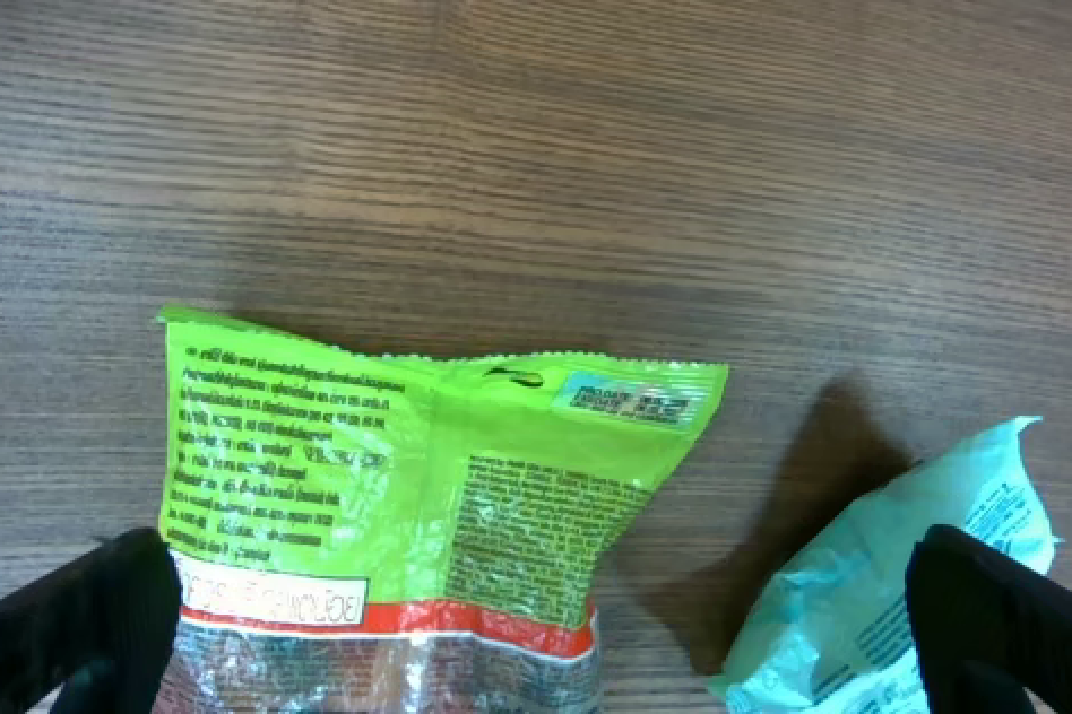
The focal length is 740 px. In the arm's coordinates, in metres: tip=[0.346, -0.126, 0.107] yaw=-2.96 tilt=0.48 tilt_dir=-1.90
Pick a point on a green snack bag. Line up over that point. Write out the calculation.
Green snack bag: at (405, 491)
Where the gripper would land: (452, 429)
Error right in the picture ≈ -0.012 m
Error up in the picture ≈ -0.014 m
Picture right, in the arm's axes = (cos(yaw), sin(yaw)) = (cos(-2.96), sin(-2.96)) = (-0.984, -0.181)
Picture up, in the arm's axes = (-sin(yaw), cos(yaw)) = (0.181, -0.984)
Move = error right · picture right + error up · picture up = -0.012 · (-0.984, -0.181) + (-0.014) · (0.181, -0.984) = (0.009, 0.016) m
Target = tip + move = (0.346, -0.126) + (0.009, 0.016) = (0.355, -0.110) m
Length of the move = √(0.009² + 0.016²) = 0.018 m
Already lined up (within 0.02 m)? 0.018 < 0.02, so yes
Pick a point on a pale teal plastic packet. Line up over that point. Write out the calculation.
Pale teal plastic packet: at (824, 656)
Where the gripper would land: (452, 429)
Error right in the picture ≈ 0.109 m
Error up in the picture ≈ -0.072 m
Picture right, in the arm's axes = (cos(yaw), sin(yaw)) = (cos(-2.96), sin(-2.96)) = (-0.984, -0.181)
Picture up, in the arm's axes = (-sin(yaw), cos(yaw)) = (0.181, -0.984)
Move = error right · picture right + error up · picture up = 0.109 · (-0.984, -0.181) + (-0.072) · (0.181, -0.984) = (-0.120, 0.051) m
Target = tip + move = (0.346, -0.126) + (-0.120, 0.051) = (0.226, -0.075) m
Length of the move = √((-0.120)² + 0.051²) = 0.130 m
Already lined up (within 0.02 m)? 0.130 ≥ 0.02, so no
